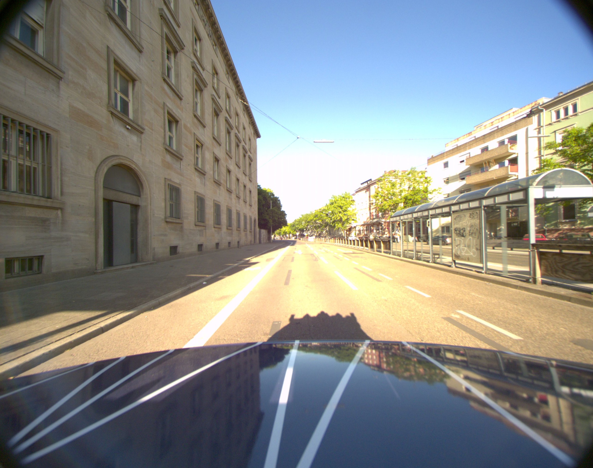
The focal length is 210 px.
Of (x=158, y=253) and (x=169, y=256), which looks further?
(x=169, y=256)

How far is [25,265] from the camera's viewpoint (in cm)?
573

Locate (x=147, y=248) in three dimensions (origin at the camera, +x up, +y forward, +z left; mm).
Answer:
(-583, 10177, 7325)

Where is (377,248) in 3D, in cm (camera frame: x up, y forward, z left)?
(-100, 1642, -631)

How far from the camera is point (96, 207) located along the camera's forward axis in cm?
760

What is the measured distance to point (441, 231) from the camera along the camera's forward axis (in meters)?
8.90

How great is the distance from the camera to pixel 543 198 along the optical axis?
5.41 metres

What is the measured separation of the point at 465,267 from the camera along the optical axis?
9.16 metres

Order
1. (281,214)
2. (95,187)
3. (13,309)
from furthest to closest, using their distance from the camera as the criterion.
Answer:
(281,214) > (95,187) > (13,309)

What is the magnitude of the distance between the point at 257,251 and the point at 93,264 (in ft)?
44.8

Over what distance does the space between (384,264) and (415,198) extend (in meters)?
38.3

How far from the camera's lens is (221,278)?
8.79m

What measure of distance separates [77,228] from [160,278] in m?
3.00

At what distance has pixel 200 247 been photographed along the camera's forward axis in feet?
52.3

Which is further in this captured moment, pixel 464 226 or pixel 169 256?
pixel 169 256

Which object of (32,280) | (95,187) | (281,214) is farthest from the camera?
(281,214)

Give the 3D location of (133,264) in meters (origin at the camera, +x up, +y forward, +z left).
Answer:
(-1.31, 9.89, 7.78)

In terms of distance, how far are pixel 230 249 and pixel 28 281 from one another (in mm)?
16386

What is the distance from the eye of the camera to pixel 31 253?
5.80 meters

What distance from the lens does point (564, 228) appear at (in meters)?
22.4

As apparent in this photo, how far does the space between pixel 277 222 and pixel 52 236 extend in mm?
50503

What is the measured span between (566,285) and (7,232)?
1365 cm

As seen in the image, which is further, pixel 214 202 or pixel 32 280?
pixel 214 202
